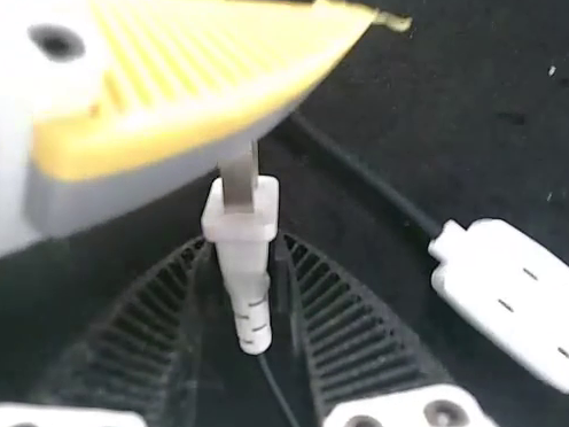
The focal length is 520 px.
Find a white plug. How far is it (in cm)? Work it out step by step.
Pixel: (525, 301)
Opposite edges: (488, 336), (553, 255)
Apparent size = sqrt((553 - 488)^2 + (336 - 255)^2) = 104 px
Physical size ≈ 3.0 cm
Distance from the camera = focal length * physical size / apparent size = 520 * 3.0 / 104 = 15.0 cm
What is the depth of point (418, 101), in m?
0.18
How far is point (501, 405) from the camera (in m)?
0.16
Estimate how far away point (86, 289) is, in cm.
16.3
